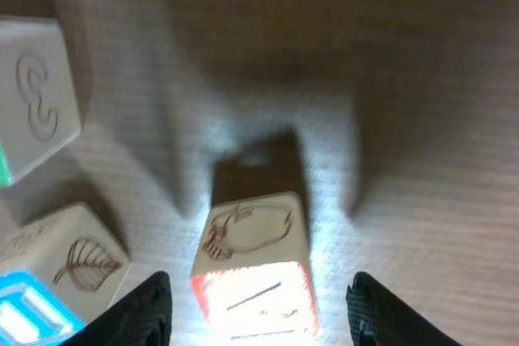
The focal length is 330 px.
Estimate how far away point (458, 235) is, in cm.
10.8
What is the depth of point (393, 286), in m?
0.120
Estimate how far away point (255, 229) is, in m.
0.090
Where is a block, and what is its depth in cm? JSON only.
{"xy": [41, 288], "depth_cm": 8.6}
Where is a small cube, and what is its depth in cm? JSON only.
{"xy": [251, 280], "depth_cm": 7.9}
